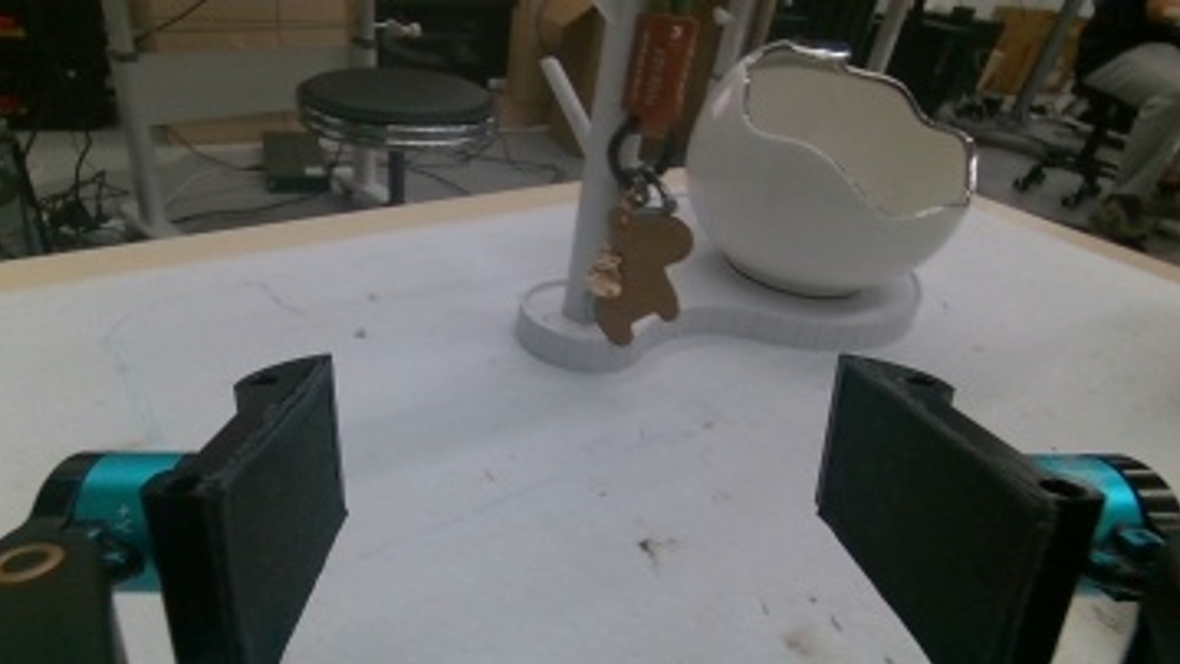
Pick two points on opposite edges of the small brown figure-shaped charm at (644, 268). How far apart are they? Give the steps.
Actual span ~ 4.1 cm
Edge pixels: (636, 320), (653, 212)
Span in the image = sqrt((653 - 636)**2 + (320 - 212)**2) = 109 px
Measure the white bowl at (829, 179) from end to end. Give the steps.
Actual span ~ 12.3 cm
Edge pixels: (699, 124), (948, 235)
Span in the image = sqrt((948 - 699)**2 + (235 - 124)**2) = 273 px
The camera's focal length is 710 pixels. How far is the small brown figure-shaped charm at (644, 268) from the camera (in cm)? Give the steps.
Distance = focal length * actual span / span in the image = 710 * 4.1 / 109 = 26.7 cm
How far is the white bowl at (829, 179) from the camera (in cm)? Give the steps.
Distance = focal length * actual span / span in the image = 710 * 12.3 / 273 = 32.0 cm
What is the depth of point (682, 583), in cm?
21.1
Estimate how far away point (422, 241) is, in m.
0.390
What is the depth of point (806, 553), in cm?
22.7
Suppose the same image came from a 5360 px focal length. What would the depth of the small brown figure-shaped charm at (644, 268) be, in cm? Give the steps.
Distance = focal length * actual span / span in the image = 5360 * 4.1 / 109 = 201.6 cm
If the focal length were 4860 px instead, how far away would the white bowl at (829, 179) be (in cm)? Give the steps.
Distance = focal length * actual span / span in the image = 4860 * 12.3 / 273 = 219.0 cm
